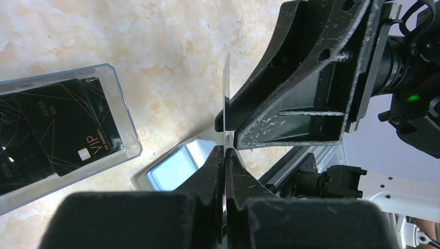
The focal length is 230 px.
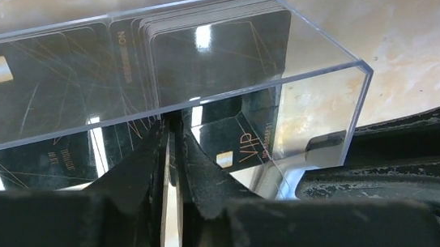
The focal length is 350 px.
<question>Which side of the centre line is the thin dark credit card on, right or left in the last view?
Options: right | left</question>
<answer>left</answer>
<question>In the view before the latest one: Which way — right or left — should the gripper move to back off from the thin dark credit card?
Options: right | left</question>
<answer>right</answer>
